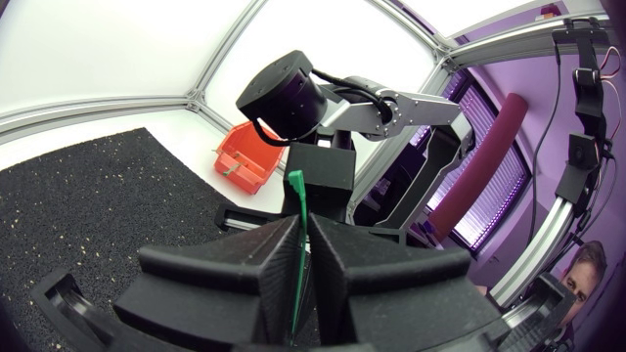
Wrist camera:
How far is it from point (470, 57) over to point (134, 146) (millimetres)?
992
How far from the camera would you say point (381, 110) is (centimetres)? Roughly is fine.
22
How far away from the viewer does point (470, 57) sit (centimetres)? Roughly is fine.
53
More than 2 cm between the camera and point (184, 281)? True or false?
True
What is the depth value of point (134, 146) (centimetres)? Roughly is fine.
37
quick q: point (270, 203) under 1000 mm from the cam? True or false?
True
